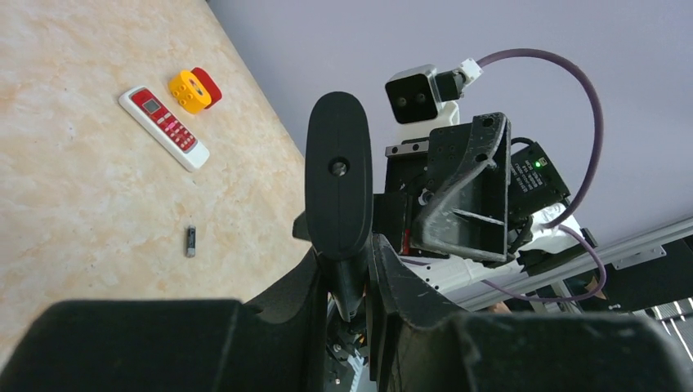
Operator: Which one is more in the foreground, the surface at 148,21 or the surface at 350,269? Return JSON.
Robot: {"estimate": "surface at 350,269"}
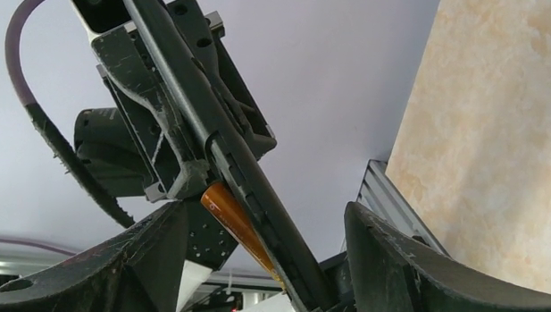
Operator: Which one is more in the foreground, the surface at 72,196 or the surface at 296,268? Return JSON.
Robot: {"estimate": "surface at 296,268"}
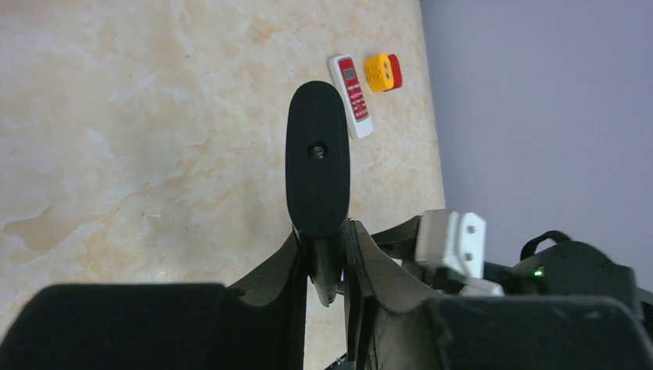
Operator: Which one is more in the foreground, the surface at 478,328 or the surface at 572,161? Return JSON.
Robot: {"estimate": "surface at 478,328"}
